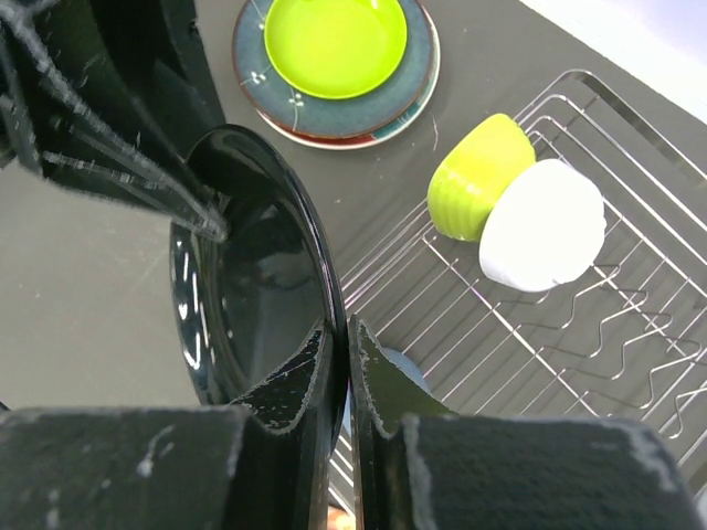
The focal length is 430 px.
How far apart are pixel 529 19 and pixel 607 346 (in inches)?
15.08

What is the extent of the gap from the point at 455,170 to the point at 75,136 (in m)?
0.249

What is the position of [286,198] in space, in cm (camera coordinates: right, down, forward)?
(-2.5, -2.7, 16.4)

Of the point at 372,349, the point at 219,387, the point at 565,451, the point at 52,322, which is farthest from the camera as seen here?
the point at 52,322

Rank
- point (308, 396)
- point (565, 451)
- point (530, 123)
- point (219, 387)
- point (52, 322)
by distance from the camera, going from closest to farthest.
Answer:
point (565, 451), point (308, 396), point (219, 387), point (52, 322), point (530, 123)

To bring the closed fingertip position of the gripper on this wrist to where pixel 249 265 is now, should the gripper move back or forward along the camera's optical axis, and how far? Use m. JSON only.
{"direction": "forward", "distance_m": 0.057}

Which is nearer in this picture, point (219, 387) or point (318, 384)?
point (318, 384)

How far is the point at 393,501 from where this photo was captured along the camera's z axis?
0.038 m

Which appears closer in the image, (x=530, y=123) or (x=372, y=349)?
(x=372, y=349)

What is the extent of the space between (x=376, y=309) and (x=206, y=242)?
0.257 m

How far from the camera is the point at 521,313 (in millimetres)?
450

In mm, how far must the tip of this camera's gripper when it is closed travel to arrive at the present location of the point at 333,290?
16

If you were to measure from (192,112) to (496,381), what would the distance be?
0.380 meters

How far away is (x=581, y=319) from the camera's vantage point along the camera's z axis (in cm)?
44.9

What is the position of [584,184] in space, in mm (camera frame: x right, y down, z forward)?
(176, -63, 326)

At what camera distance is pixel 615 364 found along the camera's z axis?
0.443 meters

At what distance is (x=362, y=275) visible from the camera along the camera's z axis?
45.7cm

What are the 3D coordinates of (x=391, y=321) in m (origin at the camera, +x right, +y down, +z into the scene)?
(0.040, 0.055, 0.449)

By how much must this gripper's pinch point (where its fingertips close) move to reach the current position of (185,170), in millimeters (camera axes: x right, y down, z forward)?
(-65, -60, 28)

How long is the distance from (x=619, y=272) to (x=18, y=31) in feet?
1.671

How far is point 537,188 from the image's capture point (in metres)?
0.318

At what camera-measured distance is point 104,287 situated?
0.452 meters

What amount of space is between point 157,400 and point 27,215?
246 mm

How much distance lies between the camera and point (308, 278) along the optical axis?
0.178m

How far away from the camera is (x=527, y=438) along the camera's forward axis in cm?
3.3

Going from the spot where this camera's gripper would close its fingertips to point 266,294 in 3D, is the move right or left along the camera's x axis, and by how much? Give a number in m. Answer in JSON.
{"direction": "left", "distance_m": 0.036}

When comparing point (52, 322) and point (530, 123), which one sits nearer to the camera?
point (52, 322)
